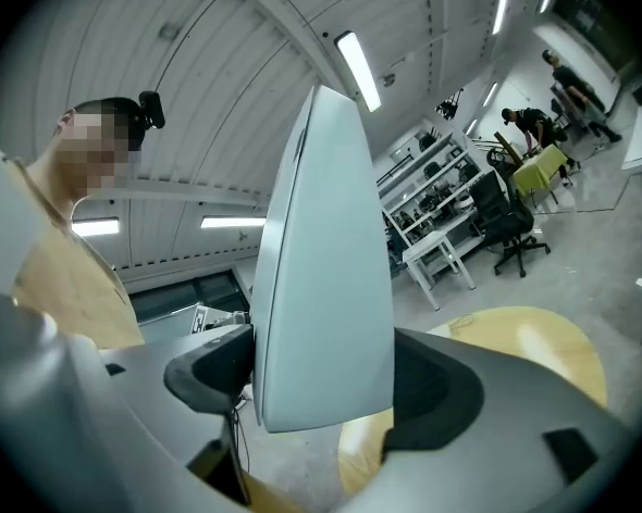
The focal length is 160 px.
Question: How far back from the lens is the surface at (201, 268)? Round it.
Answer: About 319 centimeters from the camera.

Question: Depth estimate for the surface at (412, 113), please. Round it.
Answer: Depth: 250 centimeters.

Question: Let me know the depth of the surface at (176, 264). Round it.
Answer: Close to 275 centimeters.

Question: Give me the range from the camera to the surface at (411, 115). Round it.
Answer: Estimated at 253 centimeters.

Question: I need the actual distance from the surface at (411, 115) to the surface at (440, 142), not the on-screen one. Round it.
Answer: Roughly 112 centimeters.

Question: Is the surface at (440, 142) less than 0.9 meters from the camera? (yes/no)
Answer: no

